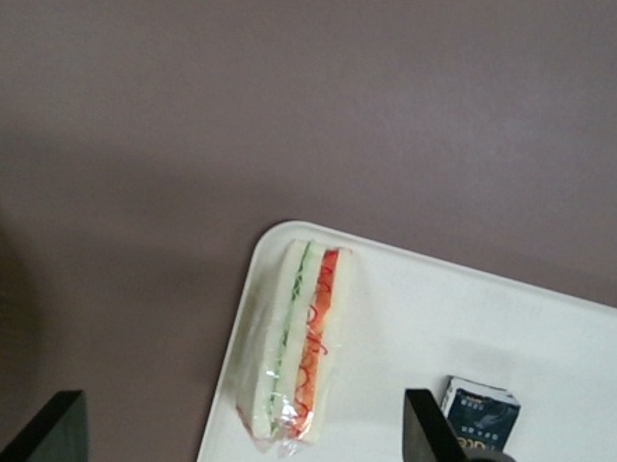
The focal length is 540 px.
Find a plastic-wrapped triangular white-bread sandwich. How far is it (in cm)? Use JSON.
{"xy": [288, 364], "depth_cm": 35.4}
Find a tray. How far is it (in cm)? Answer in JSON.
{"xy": [607, 381], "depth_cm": 44.3}
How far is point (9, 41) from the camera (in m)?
0.39
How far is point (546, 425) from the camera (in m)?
0.45
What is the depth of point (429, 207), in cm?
42.0
